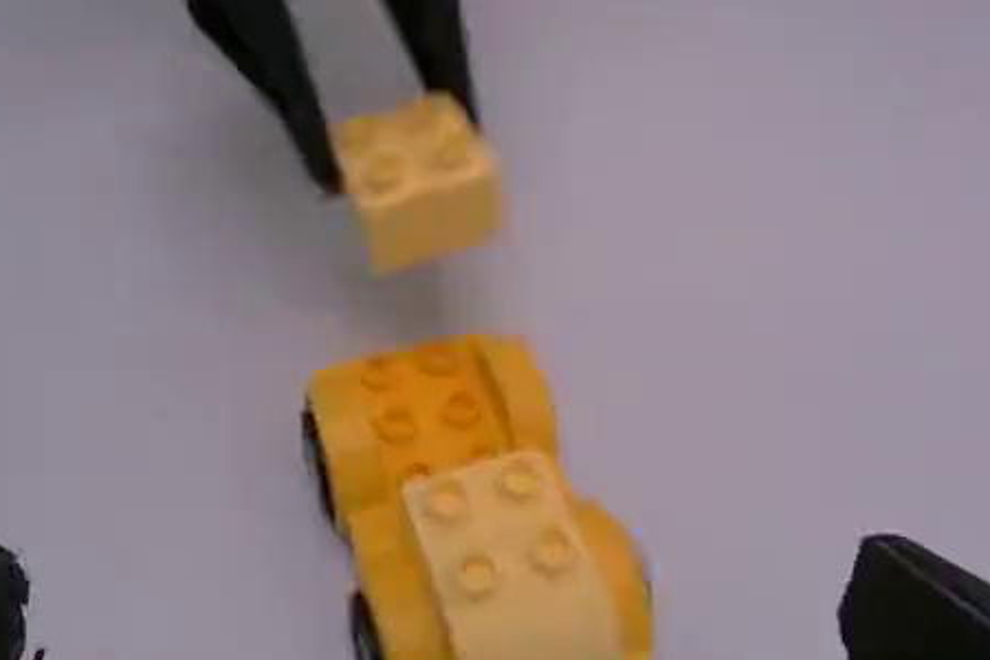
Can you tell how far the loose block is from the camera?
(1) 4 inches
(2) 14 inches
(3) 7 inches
3
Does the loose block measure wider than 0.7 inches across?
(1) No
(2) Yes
2
